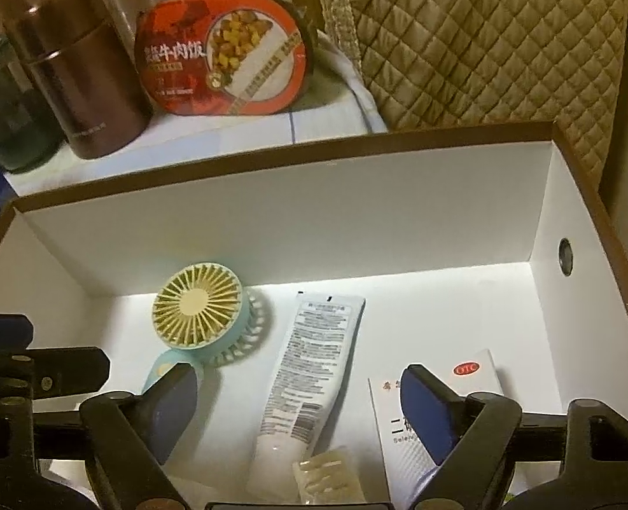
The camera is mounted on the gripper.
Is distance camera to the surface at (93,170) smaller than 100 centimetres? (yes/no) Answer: yes
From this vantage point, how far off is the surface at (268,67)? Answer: approximately 43.0 centimetres
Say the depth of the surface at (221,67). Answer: approximately 44.8 centimetres
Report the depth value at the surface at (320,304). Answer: approximately 31.2 centimetres
